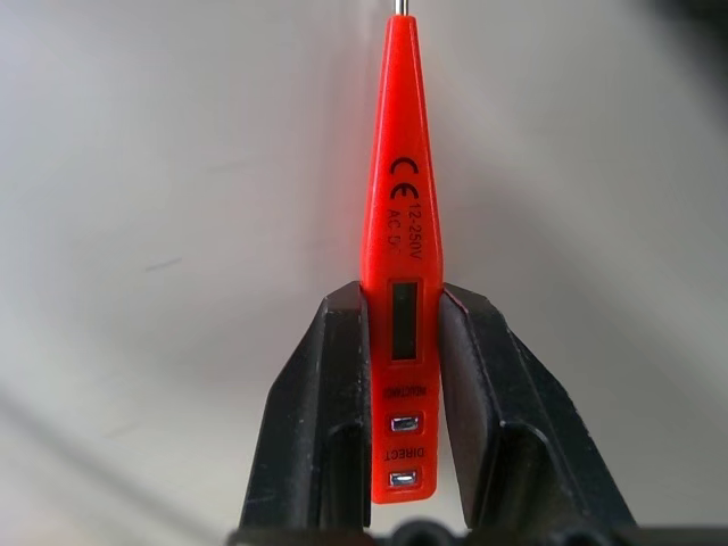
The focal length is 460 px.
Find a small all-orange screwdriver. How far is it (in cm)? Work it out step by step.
Location: (400, 228)
Edges: (361, 257), (441, 257)
Apparent span = 441 - 361 = 80 px
Physical span ≈ 1.6 cm
Distance = focal length * physical span / apparent span = 460 * 1.6 / 80 = 9.2 cm
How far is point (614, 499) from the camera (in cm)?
5.6
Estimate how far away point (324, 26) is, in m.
0.091
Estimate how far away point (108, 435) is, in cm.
10.8
